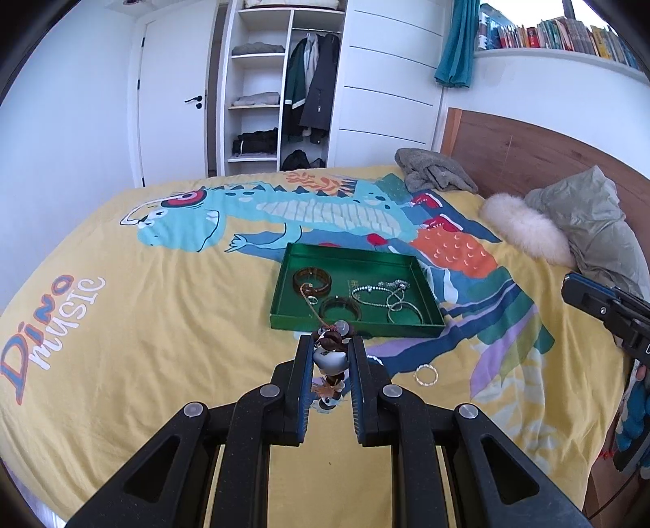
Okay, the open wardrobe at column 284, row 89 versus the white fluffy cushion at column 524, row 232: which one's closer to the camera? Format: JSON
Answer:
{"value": "white fluffy cushion"}
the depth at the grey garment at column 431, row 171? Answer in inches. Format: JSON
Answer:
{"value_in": 33.9}
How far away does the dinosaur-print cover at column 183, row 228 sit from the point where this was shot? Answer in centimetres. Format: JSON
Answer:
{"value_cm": 62.2}
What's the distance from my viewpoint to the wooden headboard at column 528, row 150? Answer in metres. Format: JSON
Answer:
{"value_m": 0.695}
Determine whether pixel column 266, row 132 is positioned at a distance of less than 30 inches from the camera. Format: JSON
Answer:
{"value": false}
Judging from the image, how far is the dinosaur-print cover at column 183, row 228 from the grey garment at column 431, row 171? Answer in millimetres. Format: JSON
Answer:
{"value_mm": 894}
